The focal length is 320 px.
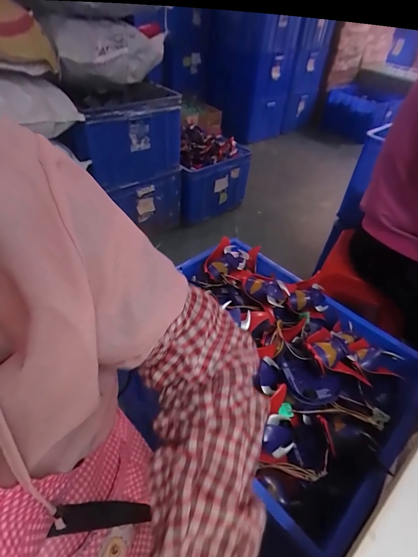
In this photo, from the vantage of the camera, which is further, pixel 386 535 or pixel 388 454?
pixel 388 454

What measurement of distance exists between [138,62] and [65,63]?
238 mm

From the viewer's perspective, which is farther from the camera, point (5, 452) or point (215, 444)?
point (215, 444)

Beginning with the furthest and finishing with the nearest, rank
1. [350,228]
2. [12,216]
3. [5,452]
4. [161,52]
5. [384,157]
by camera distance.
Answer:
[161,52] > [350,228] > [384,157] > [5,452] > [12,216]

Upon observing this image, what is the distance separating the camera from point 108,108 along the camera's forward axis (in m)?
1.177

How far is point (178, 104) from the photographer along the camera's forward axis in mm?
1260

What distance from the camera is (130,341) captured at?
240 millimetres

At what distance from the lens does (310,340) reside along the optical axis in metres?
0.534

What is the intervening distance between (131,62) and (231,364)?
3.900ft

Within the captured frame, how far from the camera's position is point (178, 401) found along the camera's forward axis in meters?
0.277

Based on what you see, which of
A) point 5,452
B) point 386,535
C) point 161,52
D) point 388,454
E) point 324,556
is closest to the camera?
point 5,452

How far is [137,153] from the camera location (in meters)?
1.348

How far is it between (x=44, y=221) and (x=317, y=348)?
1.509 feet

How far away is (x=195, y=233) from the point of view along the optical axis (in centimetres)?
171.8

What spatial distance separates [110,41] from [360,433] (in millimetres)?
1344

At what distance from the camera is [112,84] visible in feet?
3.792

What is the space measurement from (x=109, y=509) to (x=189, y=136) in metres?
1.671

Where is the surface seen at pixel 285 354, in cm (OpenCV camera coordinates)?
(13.2, 13.2, 55.0)

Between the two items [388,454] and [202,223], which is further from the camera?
[202,223]

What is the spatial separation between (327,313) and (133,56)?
104.4 cm

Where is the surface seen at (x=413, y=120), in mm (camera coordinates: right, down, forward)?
(446, -346, 690)

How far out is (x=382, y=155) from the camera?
82.8cm

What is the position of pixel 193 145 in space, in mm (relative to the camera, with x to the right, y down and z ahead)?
(-76, -669, 1589)
